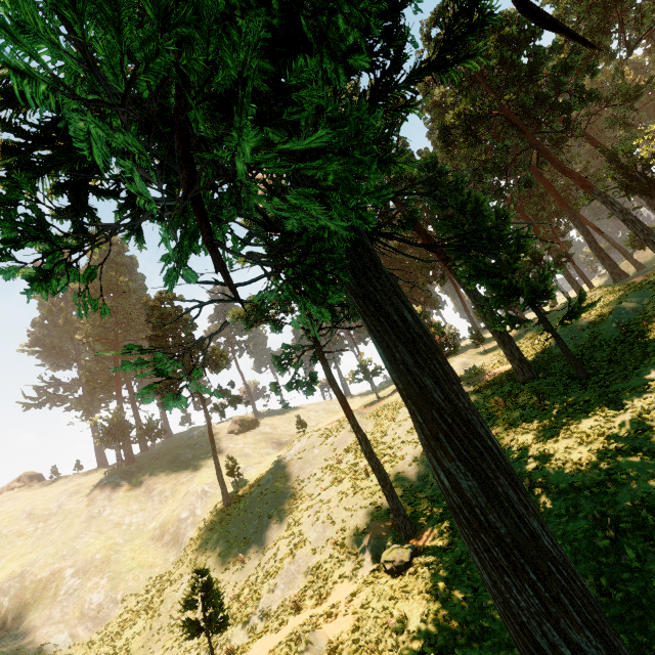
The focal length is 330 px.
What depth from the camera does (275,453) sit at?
47.8 meters

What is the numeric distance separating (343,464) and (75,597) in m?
26.1

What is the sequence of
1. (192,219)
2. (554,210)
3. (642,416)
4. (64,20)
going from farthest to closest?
1. (554,210)
2. (642,416)
3. (192,219)
4. (64,20)

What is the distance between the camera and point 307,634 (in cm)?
1152

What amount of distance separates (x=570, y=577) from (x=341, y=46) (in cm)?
956

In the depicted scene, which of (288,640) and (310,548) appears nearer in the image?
(288,640)

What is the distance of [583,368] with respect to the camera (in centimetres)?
1711

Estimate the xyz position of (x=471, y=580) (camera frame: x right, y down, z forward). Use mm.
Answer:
(5015, 8834, 11422)

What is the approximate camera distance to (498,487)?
6.71 meters

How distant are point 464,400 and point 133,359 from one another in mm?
80469

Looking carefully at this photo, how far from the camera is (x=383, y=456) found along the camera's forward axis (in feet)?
77.9

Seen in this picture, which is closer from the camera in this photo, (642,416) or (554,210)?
(642,416)

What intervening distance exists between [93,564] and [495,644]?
37618 mm

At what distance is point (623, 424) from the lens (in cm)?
1297

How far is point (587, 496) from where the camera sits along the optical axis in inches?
443

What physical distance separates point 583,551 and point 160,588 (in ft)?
97.7

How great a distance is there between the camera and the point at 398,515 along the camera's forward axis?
15828 millimetres

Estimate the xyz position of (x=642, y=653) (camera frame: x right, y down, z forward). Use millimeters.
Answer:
(6982, 7232, 7266)

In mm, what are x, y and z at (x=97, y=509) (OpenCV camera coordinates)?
(-28874, 22829, 41156)

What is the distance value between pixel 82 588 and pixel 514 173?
2043 inches

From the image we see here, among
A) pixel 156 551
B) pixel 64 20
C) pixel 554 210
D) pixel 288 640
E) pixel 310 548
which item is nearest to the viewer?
pixel 64 20

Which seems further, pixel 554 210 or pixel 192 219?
pixel 554 210

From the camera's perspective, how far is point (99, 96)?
12.6ft
